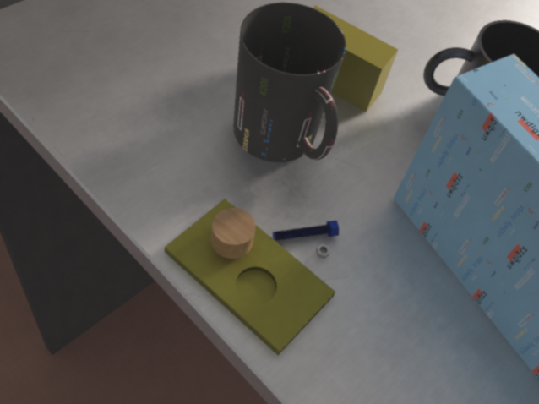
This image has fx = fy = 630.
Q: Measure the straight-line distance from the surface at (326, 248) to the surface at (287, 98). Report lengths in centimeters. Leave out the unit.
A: 12.1
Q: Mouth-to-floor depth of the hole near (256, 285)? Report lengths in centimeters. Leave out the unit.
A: 0.5
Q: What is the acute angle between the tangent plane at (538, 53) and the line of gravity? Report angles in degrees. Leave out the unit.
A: 0
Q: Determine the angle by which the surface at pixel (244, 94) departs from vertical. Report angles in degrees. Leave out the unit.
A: 2
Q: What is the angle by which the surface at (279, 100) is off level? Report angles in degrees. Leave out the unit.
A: 88
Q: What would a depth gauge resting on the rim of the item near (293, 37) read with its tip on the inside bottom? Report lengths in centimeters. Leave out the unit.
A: 10.6
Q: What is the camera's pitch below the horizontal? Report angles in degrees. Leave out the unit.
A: 55
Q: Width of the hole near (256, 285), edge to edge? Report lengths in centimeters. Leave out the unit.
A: 3.1
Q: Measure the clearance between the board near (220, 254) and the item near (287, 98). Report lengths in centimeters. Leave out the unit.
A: 5.6
